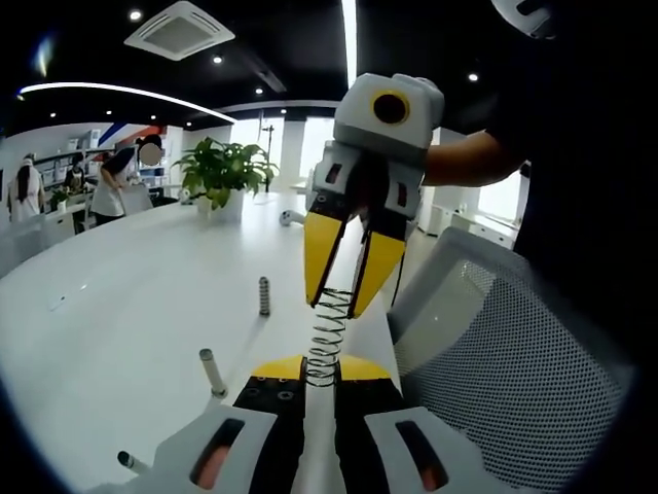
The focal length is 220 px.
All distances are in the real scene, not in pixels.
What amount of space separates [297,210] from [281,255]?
666 mm

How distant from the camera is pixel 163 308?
256 mm

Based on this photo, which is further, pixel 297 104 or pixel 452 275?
pixel 297 104

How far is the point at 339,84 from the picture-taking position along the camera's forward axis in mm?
3493

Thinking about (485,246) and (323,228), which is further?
(485,246)

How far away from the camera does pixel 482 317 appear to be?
18.6 cm

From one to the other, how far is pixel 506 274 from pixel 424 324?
0.13m

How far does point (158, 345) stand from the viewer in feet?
0.62

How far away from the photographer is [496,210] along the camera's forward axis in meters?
3.36

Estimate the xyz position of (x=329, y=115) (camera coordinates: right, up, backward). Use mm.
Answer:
(101, 3442, -4600)

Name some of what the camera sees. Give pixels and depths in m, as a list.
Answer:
- bare pin (212, 371): 0.145 m
- spring (265, 296): 0.281 m

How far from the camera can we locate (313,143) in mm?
4814

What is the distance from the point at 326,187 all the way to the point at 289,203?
4.162ft

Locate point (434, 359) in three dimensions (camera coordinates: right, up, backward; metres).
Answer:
(0.131, -0.126, -0.217)

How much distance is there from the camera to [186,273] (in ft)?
1.21

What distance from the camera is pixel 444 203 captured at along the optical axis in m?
3.98

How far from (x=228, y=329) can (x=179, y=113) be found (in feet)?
21.31

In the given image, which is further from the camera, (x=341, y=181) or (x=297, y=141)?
(x=297, y=141)
